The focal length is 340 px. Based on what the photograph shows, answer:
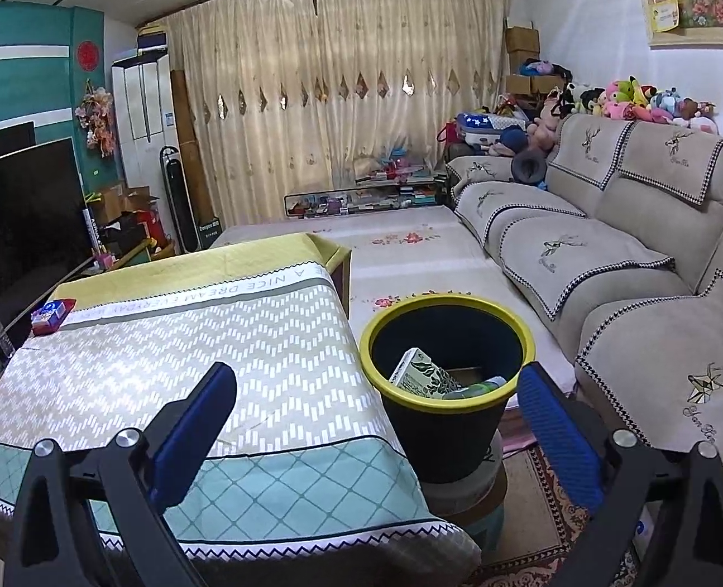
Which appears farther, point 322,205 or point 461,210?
point 322,205

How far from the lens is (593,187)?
4.681ft

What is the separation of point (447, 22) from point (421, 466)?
3071 mm

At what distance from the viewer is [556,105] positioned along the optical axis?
1817 mm

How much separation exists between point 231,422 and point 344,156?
290.1 cm

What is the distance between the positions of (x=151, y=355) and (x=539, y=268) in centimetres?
116.7

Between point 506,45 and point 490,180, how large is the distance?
4.874ft

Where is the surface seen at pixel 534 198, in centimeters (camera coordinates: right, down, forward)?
(90.9, -49.4, 160.0)

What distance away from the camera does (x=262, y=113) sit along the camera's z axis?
2.585m

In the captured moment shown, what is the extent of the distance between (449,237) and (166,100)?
2.439 meters

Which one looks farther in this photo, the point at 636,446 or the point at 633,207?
the point at 633,207

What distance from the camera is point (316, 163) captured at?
2.889m

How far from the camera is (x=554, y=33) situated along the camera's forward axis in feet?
5.794

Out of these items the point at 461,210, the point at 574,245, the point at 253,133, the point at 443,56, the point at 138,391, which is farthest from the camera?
the point at 253,133

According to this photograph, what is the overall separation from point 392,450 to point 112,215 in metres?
2.428

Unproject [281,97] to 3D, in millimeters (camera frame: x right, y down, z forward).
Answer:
(-704, -1660, 2546)

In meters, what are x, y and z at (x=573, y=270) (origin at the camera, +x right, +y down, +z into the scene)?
(0.670, -0.063, 0.938)

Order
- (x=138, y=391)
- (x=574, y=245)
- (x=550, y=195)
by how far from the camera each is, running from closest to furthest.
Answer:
1. (x=138, y=391)
2. (x=574, y=245)
3. (x=550, y=195)

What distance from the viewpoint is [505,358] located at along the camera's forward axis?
1.509 ft

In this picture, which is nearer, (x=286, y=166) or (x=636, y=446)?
(x=636, y=446)

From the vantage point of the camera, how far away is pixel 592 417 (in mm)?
73

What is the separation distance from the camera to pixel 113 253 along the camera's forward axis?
182.8 cm

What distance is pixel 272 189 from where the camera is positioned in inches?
114.31
